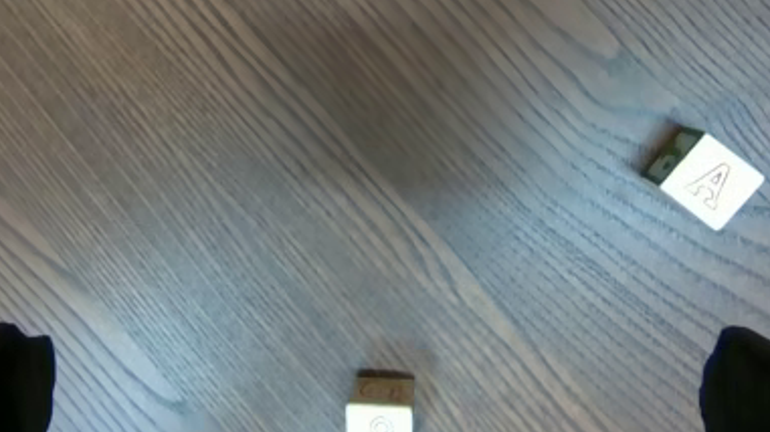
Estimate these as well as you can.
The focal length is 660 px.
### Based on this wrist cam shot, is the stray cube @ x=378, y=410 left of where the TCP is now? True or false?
false

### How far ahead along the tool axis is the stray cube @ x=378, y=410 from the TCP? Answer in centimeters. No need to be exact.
14 cm

